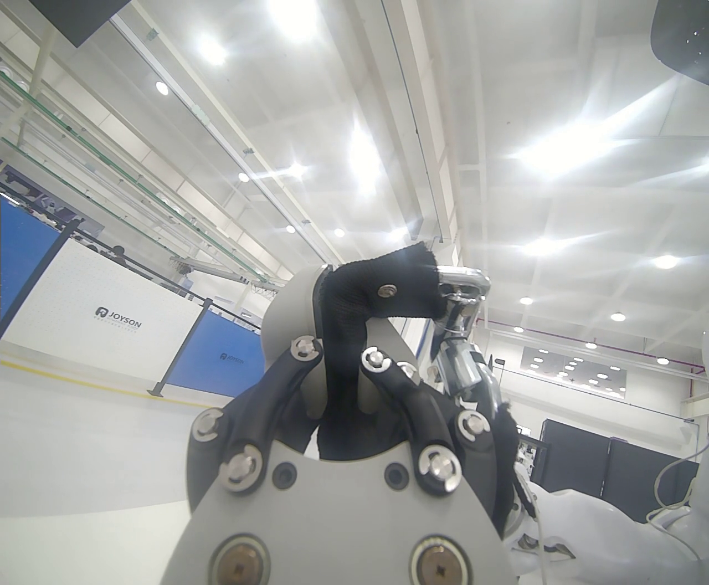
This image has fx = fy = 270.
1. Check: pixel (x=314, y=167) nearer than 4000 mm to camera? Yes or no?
no
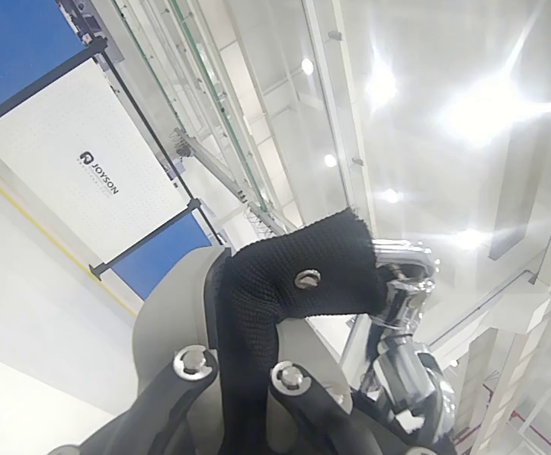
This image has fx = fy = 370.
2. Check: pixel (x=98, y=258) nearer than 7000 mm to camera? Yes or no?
yes
